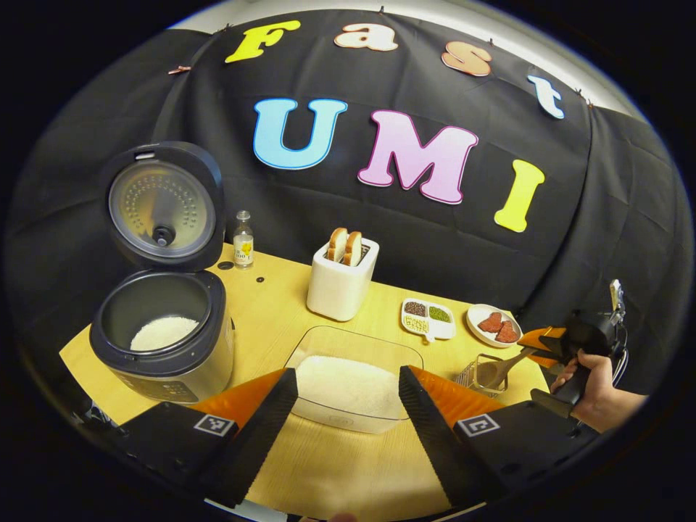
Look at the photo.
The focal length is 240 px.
- estimated 3D distance, the spot at [436, 122] to the spot at [378, 187]: 0.33m
- camera-to-spot at [251, 300] distance: 0.57m
- the spot at [378, 187] camera range: 0.71m
- farther one between the spot at [436, 122] and the spot at [330, 265]: the spot at [436, 122]
